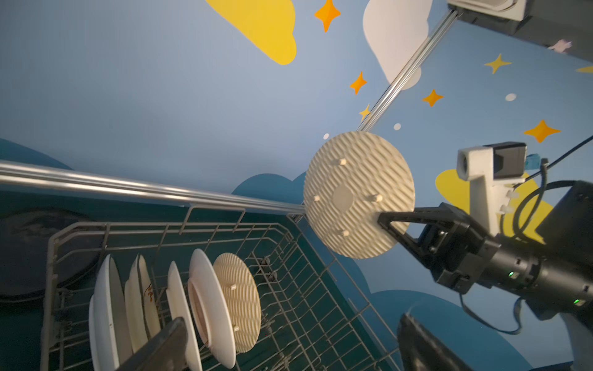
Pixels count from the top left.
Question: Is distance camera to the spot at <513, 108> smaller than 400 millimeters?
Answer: No

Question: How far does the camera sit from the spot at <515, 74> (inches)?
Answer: 24.0 inches

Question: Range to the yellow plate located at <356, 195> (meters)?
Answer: 0.286 meters

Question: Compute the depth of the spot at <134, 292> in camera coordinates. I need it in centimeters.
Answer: 25.5 centimeters

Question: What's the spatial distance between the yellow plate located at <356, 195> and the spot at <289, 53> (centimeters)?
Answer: 42.8 centimeters

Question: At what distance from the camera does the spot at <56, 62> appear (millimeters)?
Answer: 341 millimeters

